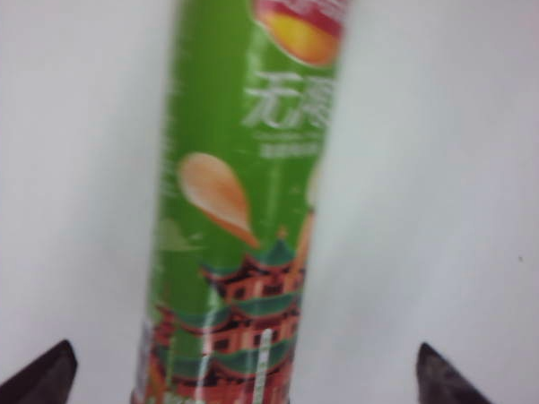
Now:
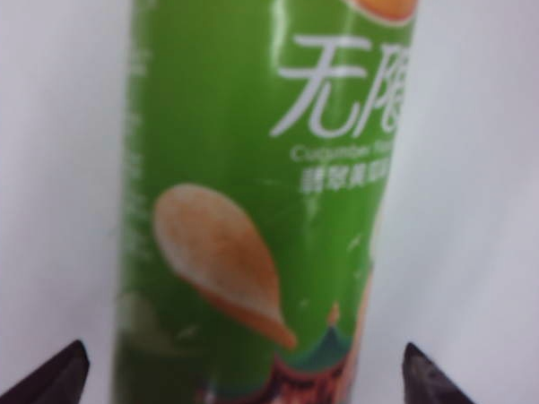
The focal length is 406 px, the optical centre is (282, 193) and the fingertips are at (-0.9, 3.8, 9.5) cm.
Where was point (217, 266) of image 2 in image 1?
[213, 198]
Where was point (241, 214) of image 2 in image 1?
[227, 169]
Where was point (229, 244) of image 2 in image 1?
[220, 185]
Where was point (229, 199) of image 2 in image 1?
[220, 160]
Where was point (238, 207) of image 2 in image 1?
[225, 165]
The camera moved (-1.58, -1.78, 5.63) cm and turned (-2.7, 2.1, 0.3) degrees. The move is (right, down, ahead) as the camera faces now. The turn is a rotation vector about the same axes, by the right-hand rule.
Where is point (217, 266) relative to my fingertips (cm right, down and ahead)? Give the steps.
In image 1: (213, 198)
Lens distortion: small
With the camera's turn undone = (213, 198) rotated by (2.7, -2.1, -0.3) degrees = (198, 179)
Parallax in y = 179 - 266 = -87 px
Pixels from centre = 179 - 193 = -14 px
Depth = (focal length · move down - pixels from centre · move ahead) / parallax = (406 · (-1.78) - (-14) · 5.63) / (-87) = (-722.68 - (-78.82)) / (-87) = -643.86 / (-87) = 7.4 cm
Right of the camera = (x - centre x) · depth / focal length = (217 - 282) · 7.4 / 406 = -1.2 cm
Down from the camera = (y - centre y) · depth / focal length = (266 - 193) · 7.4 / 406 = 1.3 cm
Offset = (right, down, depth) - fingertips = (-1.2, 1.3, 7.4) - (-0.9, 3.8, 9.5) = (-0.3, -2.5, -2.1) cm
Between the fingers? no
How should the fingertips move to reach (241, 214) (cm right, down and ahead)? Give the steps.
In image 1: (227, 169)
Lens distortion: small
With the camera's turn undone = (227, 169) rotated by (2.7, -2.1, -0.3) degrees = (211, 150)
Parallax in y = 150 - 214 = -64 px
Pixels from centre = 150 - 193 = -43 px
Depth = (focal length · move down - pixels from centre · move ahead) / parallax = (406 · (-1.78) - (-43) · 5.63) / (-64) = (-722.68 - (-242.09)) / (-64) = -480.59 / (-64) = 7.5 cm
Right of the camera = (x - centre x) · depth / focal length = (241 - 282) · 7.5 / 406 = -0.8 cm
Down from the camera = (y - centre y) · depth / focal length = (214 - 193) · 7.5 / 406 = 0.4 cm
Offset = (right, down, depth) - fingertips = (-0.8, 0.4, 7.5) - (-0.9, 3.8, 9.5) = (0.1, -3.4, -2.0) cm
Between the fingers? no
